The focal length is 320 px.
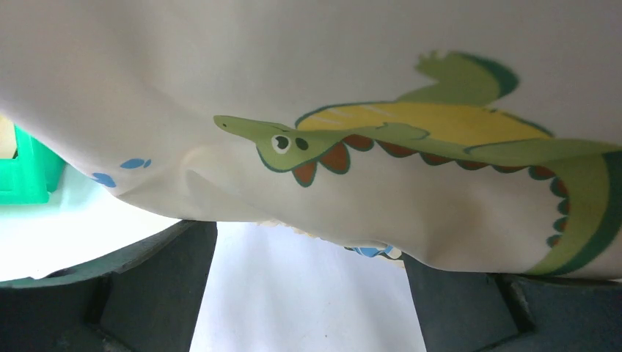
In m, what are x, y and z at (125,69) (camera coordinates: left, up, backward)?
(0.040, 0.023, -0.068)

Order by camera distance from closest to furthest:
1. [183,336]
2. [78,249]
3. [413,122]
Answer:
[413,122] < [183,336] < [78,249]

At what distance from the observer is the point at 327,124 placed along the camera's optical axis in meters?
0.07

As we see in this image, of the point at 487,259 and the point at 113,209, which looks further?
the point at 113,209

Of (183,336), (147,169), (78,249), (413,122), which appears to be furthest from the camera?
(78,249)

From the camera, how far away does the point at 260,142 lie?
0.252ft

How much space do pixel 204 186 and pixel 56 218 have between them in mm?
198

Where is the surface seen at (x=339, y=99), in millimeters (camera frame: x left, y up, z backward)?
(-6, 15, -62)

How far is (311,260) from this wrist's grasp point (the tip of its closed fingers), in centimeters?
10.2

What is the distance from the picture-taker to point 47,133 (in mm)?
77

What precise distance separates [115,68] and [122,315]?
0.06 meters

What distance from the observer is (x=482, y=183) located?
6.7 cm

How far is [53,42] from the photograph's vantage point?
0.203 feet

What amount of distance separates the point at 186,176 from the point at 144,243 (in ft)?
0.09

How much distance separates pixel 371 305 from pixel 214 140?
0.19 m

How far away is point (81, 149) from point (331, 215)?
6.6cm

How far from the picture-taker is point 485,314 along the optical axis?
76 millimetres

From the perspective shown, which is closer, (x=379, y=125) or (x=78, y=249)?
(x=379, y=125)

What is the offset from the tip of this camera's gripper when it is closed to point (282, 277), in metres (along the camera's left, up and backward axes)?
(0.018, -0.056, -0.079)

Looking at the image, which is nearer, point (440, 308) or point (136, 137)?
point (136, 137)

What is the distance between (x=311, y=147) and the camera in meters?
0.07

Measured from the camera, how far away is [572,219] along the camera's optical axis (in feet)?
0.20

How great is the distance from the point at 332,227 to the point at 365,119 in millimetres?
29

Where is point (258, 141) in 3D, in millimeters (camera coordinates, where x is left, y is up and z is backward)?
(12, 9, -77)

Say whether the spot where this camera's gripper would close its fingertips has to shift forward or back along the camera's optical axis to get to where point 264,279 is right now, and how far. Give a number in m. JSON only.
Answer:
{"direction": "forward", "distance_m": 0.075}

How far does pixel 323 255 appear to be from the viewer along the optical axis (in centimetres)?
24.5

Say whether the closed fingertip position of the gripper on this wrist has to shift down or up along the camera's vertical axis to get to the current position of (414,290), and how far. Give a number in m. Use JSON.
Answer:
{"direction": "down", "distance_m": 0.029}
